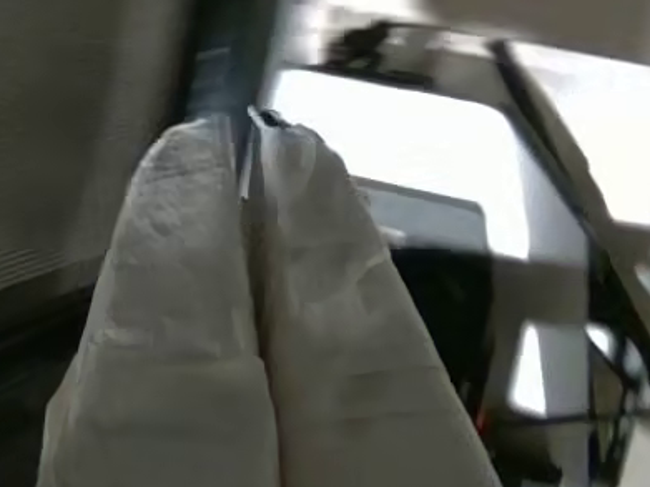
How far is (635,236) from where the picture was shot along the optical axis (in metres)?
1.20

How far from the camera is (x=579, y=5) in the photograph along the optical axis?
413 millimetres

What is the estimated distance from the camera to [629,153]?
118.0 cm

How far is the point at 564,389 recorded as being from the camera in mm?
1040

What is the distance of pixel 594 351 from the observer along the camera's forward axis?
1.04 metres

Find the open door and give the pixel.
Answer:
(0, 29)

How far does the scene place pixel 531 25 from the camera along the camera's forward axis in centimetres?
41.8
